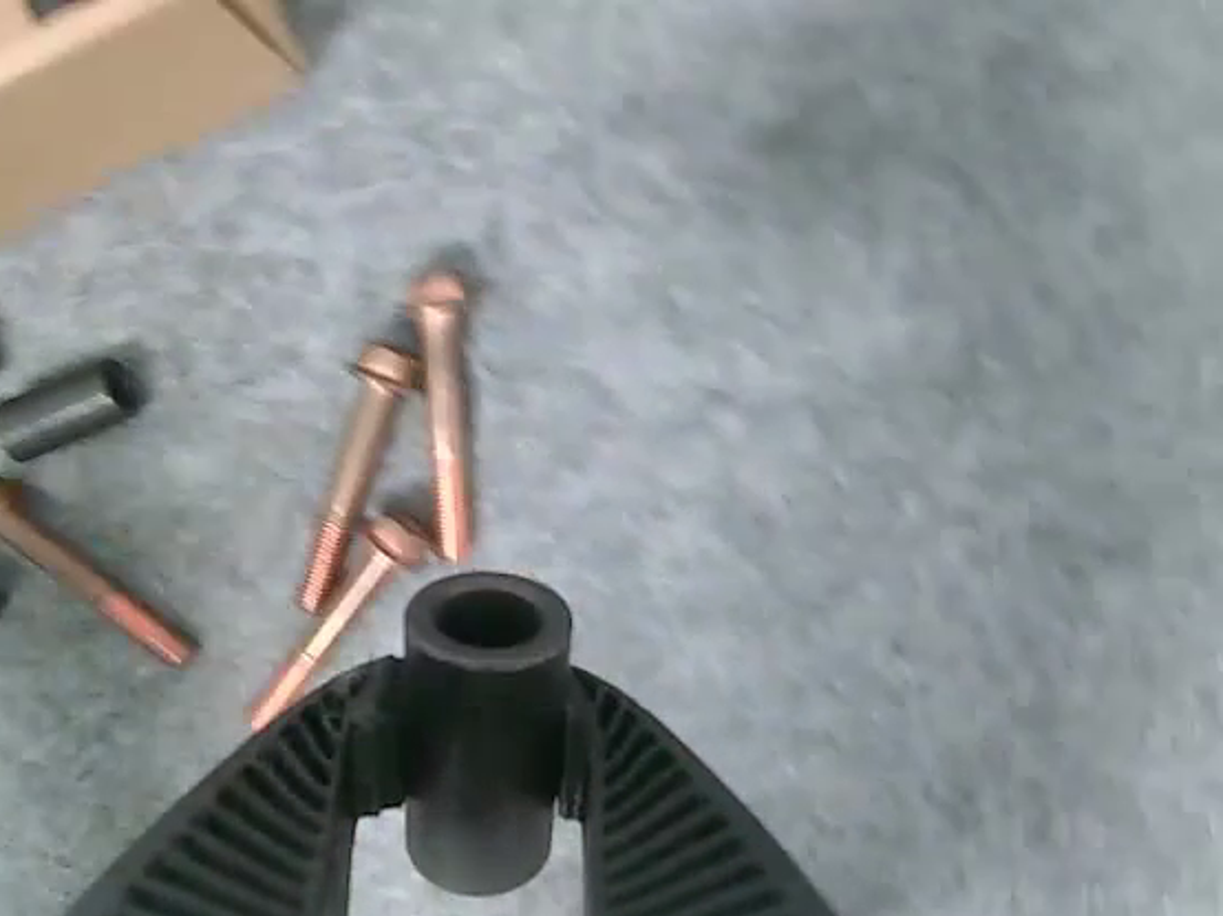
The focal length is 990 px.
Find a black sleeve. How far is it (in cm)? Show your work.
Location: (484, 797)
Edge pixels: (486, 895), (491, 573)
Span in the image = sqrt((491 - 486)^2 + (895 - 573)^2) = 322 px
Actual span: about 4.2 cm
Depth = focal length * actual span / span in the image = 990 * 4.2 / 322 = 12.9 cm
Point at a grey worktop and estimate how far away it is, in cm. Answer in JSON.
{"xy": [912, 334], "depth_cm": 25.1}
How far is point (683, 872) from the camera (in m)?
0.094
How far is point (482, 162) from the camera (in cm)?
25.6
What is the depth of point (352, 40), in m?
0.255
